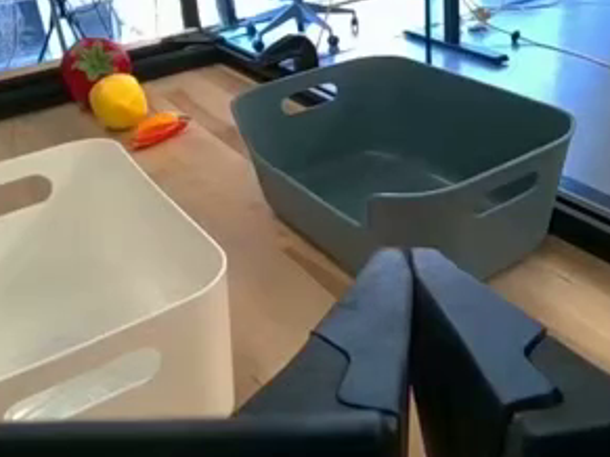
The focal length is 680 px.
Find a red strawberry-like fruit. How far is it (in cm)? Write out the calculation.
Location: (95, 57)
Edge pixels: (67, 89), (117, 44)
Size in pixels = √((117 - 67)² + (89 - 44)²) = 67 px
Actual size ≈ 6.9 cm
Distance from the camera = focal length · actual size / size in pixels = 680 · 6.9 / 67 = 70.0 cm
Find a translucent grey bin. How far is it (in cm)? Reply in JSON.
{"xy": [416, 162], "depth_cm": 50.0}
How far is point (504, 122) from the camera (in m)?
0.432
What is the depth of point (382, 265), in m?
0.096
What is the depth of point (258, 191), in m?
0.510
